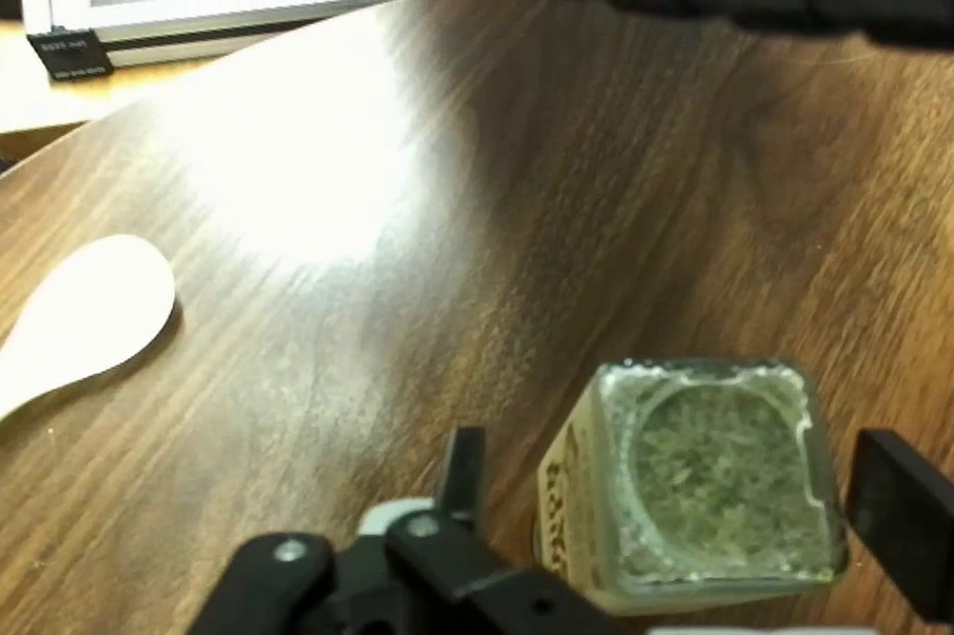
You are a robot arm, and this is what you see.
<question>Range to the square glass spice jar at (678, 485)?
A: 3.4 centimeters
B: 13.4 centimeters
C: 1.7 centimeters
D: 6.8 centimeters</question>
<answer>B</answer>
